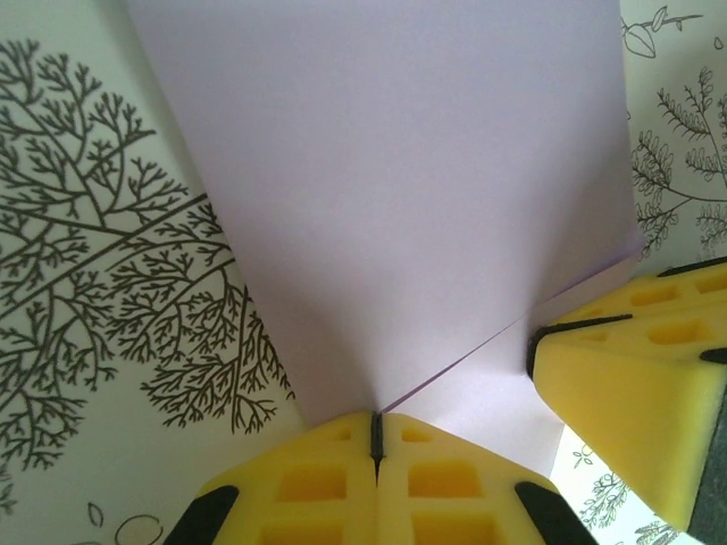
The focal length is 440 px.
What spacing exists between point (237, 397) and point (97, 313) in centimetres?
2.8

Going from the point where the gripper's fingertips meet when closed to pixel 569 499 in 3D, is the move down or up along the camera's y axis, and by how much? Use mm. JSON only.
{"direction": "down", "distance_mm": 35}

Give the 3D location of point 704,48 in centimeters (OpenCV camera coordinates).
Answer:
(8.6, -5.8, 11.2)

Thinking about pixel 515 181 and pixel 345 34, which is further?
pixel 515 181

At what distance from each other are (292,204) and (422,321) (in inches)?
1.46

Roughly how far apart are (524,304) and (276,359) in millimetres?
59

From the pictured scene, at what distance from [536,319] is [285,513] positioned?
0.075 meters

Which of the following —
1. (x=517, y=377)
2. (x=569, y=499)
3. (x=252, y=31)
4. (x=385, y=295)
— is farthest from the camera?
(x=569, y=499)

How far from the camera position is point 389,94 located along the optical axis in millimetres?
79

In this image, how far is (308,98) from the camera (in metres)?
0.073

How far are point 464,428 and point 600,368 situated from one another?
0.113 feet

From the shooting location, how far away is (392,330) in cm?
9.1

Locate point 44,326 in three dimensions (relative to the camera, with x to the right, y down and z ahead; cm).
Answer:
(-4.7, 0.8, 6.4)

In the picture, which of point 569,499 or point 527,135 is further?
point 569,499

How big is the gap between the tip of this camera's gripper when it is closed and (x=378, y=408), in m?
0.006

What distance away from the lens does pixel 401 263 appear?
8.8cm

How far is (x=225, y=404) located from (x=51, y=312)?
0.103 ft

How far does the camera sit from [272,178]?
73mm

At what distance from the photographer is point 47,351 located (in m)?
0.065

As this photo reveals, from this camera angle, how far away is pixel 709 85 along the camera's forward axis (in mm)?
117

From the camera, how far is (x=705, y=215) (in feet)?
0.427

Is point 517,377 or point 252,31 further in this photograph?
point 517,377

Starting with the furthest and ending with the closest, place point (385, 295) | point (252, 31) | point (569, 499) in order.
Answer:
point (569, 499)
point (385, 295)
point (252, 31)

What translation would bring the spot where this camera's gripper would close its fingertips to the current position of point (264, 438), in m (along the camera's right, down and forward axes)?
(-0.022, -0.003, -0.010)

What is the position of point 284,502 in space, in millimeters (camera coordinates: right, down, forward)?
(-11, 31, 60)

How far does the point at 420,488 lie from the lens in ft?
0.238

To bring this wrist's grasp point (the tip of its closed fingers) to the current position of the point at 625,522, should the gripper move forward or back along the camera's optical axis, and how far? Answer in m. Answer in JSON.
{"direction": "forward", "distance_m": 0.058}
